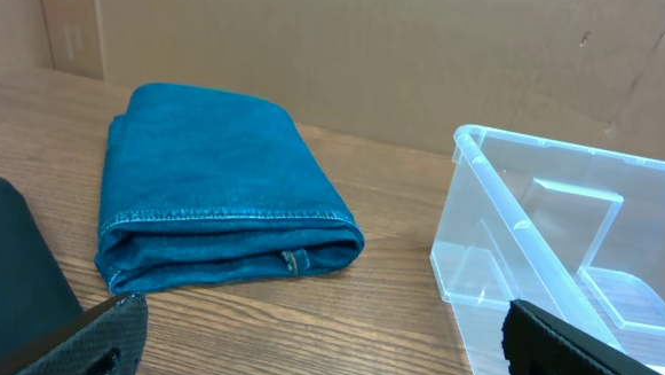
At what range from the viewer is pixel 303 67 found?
1.877ft

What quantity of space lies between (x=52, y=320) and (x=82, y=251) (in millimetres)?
112

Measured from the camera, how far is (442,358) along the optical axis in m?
0.286

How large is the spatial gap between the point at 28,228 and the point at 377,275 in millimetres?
283

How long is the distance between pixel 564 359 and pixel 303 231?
0.794ft

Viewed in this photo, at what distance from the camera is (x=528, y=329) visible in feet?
0.280

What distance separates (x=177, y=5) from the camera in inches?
21.41

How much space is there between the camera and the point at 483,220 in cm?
26.5

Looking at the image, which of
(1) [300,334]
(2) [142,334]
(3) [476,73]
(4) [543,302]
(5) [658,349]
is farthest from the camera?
(3) [476,73]

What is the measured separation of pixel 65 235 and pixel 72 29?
43.6 centimetres

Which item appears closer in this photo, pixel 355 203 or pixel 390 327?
pixel 390 327

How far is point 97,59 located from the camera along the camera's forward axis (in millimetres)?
597

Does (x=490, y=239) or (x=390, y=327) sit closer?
(x=490, y=239)

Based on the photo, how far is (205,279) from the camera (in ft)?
0.961

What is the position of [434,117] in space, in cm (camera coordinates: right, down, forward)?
(16.2, -11.1, 59.4)

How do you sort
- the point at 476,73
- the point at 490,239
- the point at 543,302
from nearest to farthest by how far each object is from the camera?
the point at 543,302, the point at 490,239, the point at 476,73

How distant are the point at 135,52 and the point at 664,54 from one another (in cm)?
78.5

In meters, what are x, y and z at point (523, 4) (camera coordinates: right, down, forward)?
(0.261, -0.250, 0.506)

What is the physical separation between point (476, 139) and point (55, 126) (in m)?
0.502

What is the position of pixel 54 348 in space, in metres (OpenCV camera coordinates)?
(-0.049, 0.028, 0.064)

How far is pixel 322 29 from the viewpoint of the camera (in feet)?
1.779

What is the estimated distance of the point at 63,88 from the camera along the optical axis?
1.845ft
